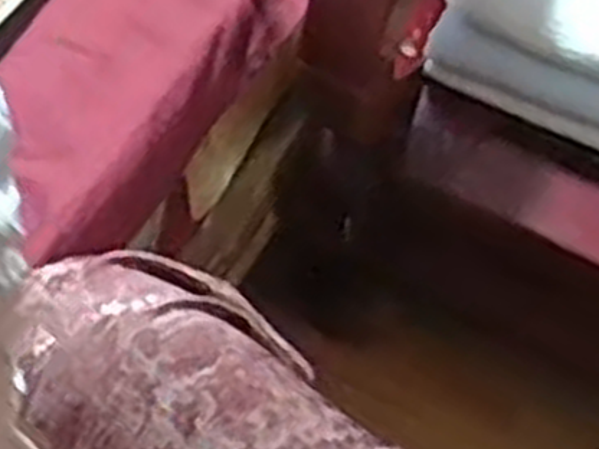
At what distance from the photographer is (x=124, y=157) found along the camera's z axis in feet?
2.10

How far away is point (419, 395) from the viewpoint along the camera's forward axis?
108.0cm

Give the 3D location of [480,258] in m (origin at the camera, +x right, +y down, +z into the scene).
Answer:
(0.124, 0.024, 0.826)

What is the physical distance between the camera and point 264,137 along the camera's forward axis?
79.3 centimetres

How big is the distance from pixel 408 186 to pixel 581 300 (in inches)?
5.52

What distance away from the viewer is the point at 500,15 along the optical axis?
0.76m

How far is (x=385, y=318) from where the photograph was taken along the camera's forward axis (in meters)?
1.03

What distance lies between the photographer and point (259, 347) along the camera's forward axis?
23.17 inches

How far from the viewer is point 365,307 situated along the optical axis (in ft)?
3.36

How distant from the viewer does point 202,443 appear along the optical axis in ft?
1.71

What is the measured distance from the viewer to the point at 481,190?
78.5cm

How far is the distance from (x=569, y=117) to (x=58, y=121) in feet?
1.13

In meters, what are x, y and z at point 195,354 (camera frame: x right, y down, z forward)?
(-0.049, 0.061, 0.536)

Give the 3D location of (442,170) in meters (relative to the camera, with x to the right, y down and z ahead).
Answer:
(0.094, -0.036, 0.794)

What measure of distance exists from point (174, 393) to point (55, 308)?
7.0 cm
